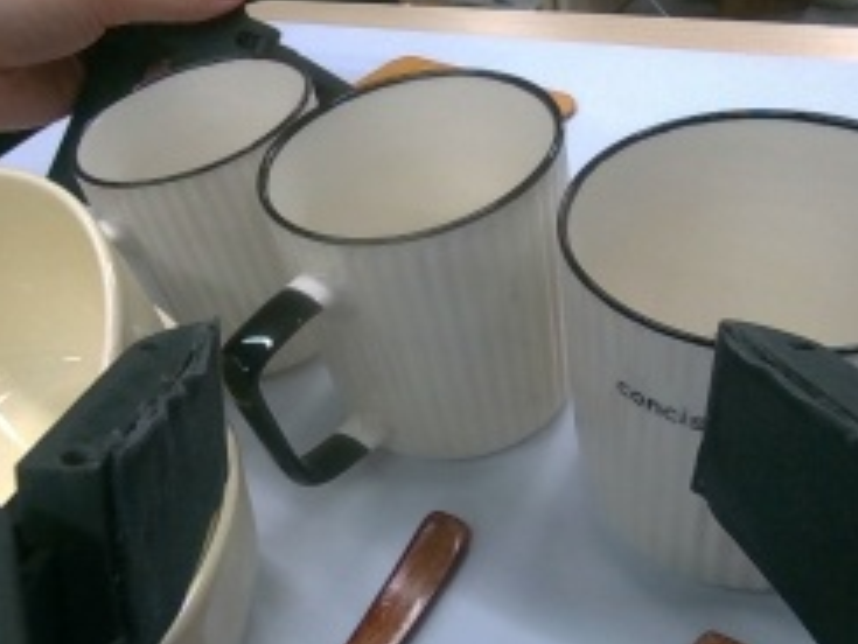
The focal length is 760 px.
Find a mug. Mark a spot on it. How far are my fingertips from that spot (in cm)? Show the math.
Where the fingertips would meet: at (455, 360), depth ≈ 11.2 cm
Mug: at (407, 183), depth ≈ 25.8 cm
Forward = object depth - fingertip depth = 25.8 - 11.2 = 14.6 cm
Right of the fingertips ≈ -0.4 cm
Down from the fingertips ≈ -5.1 cm
Total distance = √(forward² + right² + down²) = √(14.6² + (-0.4)² + (-5.1)²) = 15.5 cm
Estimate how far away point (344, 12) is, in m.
0.624
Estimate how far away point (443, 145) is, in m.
0.252
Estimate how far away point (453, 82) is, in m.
0.241
